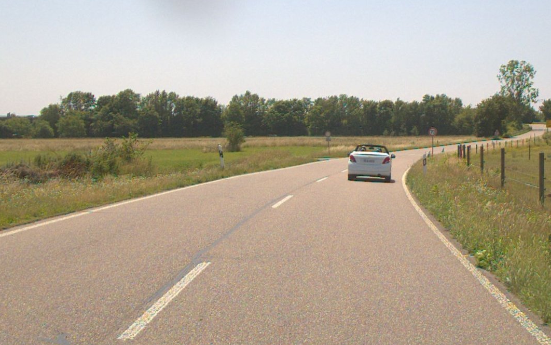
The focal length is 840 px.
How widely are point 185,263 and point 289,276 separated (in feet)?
4.98

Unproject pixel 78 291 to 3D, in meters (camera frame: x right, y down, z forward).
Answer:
(-1.88, 1.09, 8.27)

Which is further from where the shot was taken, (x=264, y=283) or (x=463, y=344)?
(x=264, y=283)

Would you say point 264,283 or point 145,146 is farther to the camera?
point 145,146

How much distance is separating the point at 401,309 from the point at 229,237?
556 cm

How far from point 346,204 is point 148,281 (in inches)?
430

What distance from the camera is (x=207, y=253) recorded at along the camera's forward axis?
11.2 m

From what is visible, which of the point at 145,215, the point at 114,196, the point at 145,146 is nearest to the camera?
the point at 145,215

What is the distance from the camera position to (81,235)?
1270cm

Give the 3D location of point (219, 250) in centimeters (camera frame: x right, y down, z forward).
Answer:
(-74, 99, 1129)

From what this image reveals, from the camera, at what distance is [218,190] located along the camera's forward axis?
23.3m

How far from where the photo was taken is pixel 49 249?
36.8 ft

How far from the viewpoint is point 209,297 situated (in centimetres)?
803

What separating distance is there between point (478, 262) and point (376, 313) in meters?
3.44

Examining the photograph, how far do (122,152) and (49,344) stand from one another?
33901mm

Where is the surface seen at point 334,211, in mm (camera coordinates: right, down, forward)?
(1233, 781, 17576)

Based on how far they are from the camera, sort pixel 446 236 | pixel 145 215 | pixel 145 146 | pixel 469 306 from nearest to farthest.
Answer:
pixel 469 306 < pixel 446 236 < pixel 145 215 < pixel 145 146

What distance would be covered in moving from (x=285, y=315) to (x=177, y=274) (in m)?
2.38

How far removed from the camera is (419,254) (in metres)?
11.1

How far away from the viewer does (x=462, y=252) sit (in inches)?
443

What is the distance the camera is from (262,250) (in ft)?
37.3

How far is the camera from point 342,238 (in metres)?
12.8
